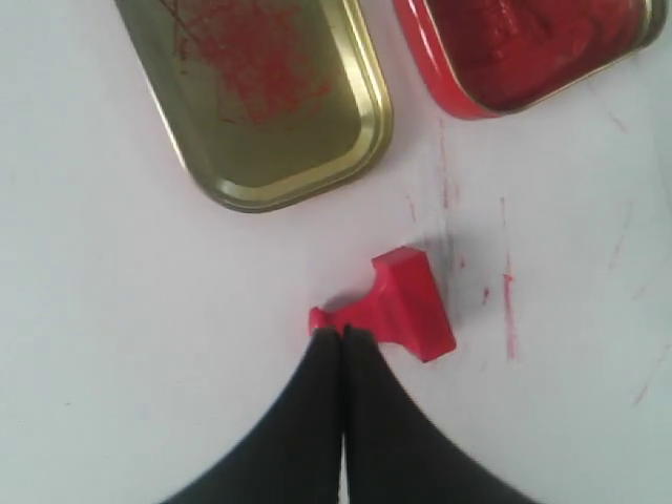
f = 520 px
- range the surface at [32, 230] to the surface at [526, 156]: 20.7 cm.
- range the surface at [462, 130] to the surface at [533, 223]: 5.7 cm.
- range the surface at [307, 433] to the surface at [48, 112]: 15.1 cm.
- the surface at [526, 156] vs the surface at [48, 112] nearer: The surface at [48, 112].
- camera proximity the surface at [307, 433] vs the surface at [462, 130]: The surface at [307, 433].
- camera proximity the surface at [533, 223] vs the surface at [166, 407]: The surface at [166, 407].
